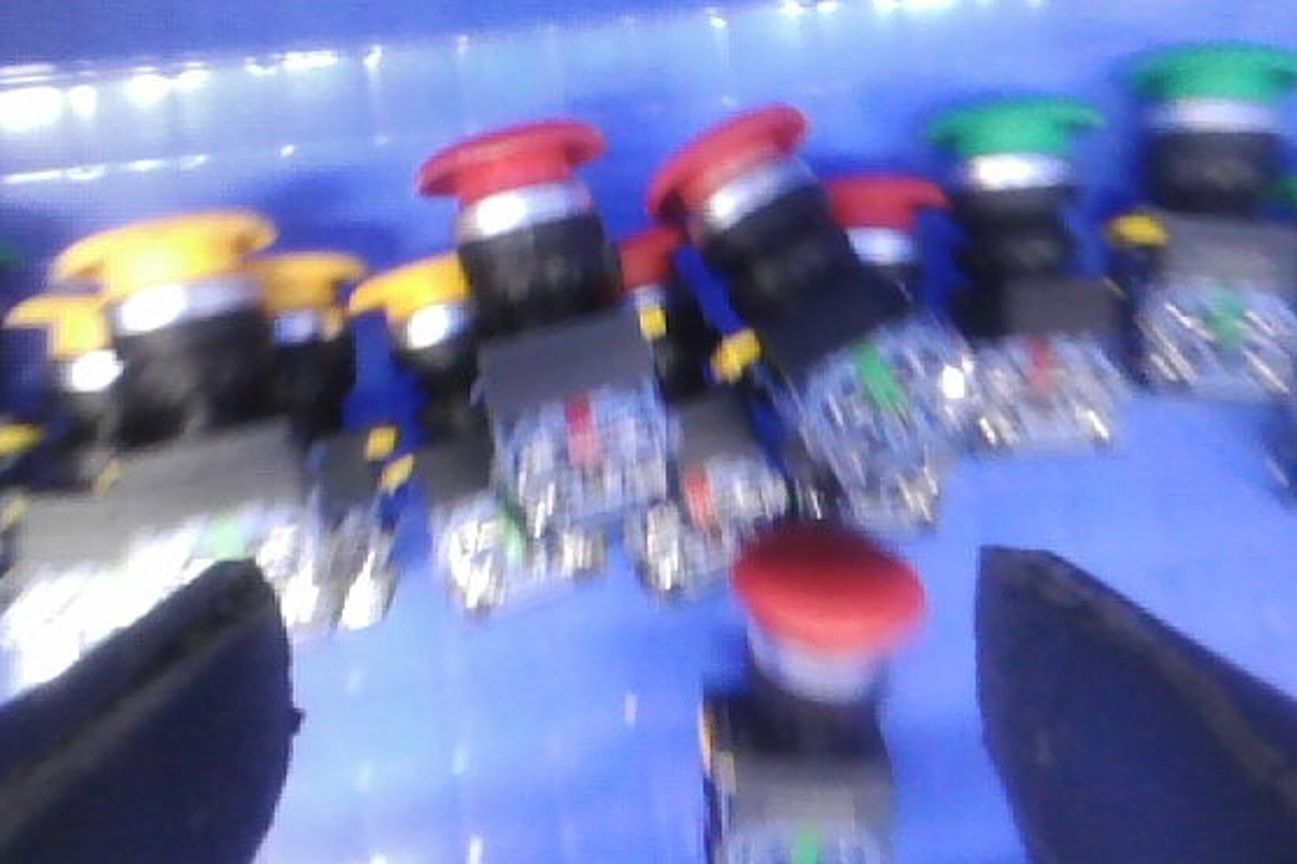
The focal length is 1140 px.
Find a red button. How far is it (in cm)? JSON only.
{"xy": [818, 585], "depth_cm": 22.0}
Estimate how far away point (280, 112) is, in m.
0.268
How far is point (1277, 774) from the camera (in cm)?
6.8
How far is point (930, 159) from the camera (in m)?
0.280
